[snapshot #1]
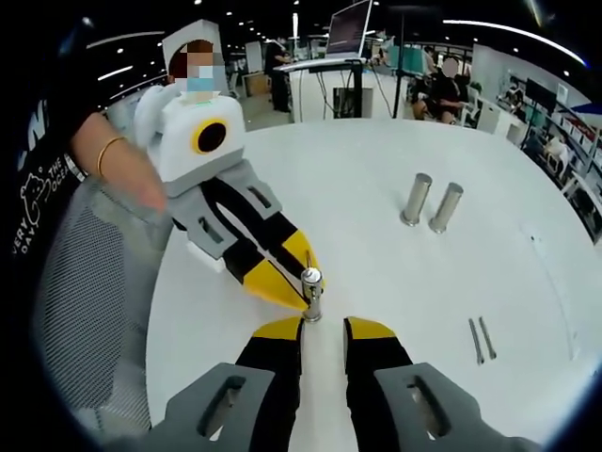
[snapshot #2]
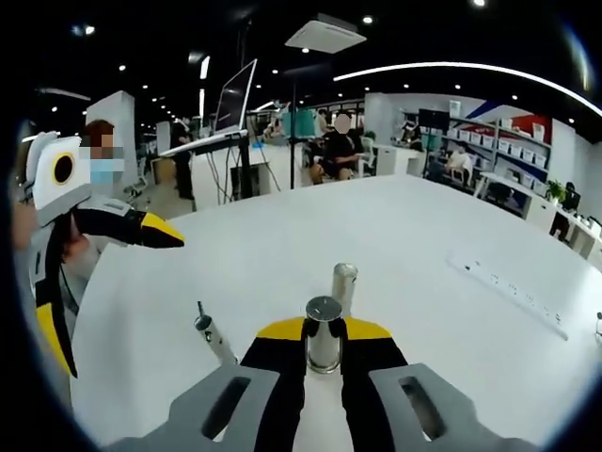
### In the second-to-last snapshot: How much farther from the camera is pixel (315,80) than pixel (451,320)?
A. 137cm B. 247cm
A. 137cm

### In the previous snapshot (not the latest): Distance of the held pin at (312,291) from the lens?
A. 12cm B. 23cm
A. 12cm

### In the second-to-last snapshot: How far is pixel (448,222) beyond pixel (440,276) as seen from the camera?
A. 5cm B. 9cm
A. 5cm

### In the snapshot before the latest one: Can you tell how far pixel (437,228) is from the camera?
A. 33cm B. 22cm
B. 22cm

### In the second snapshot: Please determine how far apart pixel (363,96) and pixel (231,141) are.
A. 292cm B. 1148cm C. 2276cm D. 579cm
D. 579cm

